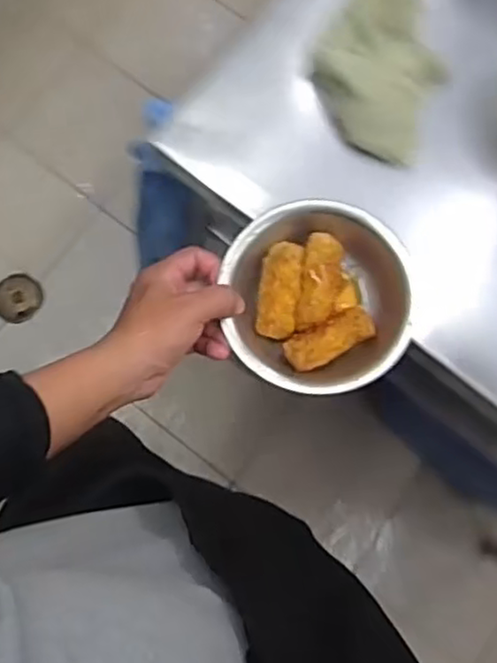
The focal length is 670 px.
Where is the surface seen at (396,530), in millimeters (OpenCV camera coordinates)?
(303, 412, 1476)

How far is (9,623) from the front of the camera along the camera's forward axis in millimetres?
176

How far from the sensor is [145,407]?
148.3 centimetres

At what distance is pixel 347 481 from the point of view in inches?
59.08

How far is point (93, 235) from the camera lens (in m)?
1.476

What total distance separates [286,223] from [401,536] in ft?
3.569

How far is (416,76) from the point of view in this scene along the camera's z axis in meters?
0.672

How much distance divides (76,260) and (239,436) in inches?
21.09

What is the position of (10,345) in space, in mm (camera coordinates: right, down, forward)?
(-514, 28, 1390)

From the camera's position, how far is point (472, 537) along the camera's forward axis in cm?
143.3

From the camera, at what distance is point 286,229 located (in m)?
0.559

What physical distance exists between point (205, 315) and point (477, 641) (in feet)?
3.821

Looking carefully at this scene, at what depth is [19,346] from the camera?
1392 mm

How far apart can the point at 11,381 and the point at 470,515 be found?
121.0 cm

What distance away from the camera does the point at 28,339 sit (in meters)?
1.405

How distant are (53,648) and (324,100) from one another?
58.9 cm

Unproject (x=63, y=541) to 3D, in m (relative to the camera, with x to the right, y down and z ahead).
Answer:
(-0.103, 0.114, 0.367)
